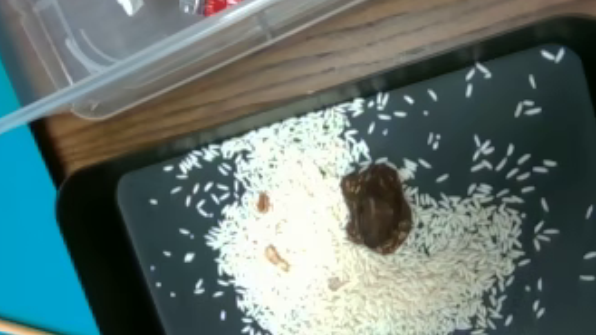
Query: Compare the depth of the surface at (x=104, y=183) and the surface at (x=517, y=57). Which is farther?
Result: the surface at (x=104, y=183)
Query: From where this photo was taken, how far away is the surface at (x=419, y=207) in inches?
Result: around 11.4 inches
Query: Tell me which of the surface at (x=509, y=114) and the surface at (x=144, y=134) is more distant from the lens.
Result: the surface at (x=144, y=134)
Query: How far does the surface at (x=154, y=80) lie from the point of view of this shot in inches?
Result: around 12.2 inches
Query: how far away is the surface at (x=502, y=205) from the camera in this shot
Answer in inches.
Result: around 11.1 inches
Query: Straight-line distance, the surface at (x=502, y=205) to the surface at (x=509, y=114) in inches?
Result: around 1.7 inches
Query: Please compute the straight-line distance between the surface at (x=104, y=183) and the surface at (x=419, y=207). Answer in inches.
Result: around 6.7 inches
